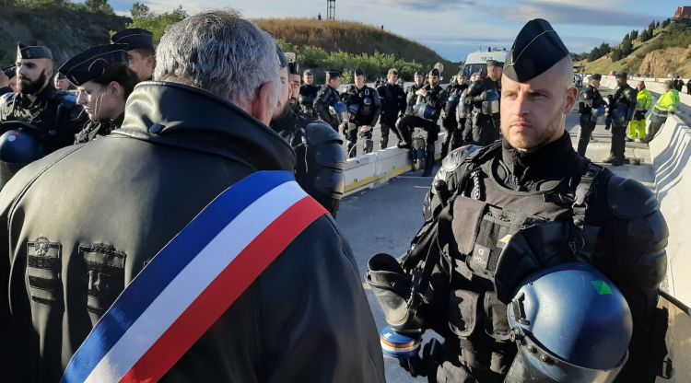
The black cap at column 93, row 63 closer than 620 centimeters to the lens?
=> yep
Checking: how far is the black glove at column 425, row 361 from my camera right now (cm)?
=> I'd estimate 236.1 centimeters.
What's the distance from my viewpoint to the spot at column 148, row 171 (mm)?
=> The spot at column 148, row 171 sits about 1932 millimeters away.
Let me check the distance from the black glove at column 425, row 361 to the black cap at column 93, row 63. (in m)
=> Close to 1.551 meters.
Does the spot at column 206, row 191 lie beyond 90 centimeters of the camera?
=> yep
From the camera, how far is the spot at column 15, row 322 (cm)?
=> Roughly 199.6 centimeters from the viewpoint.
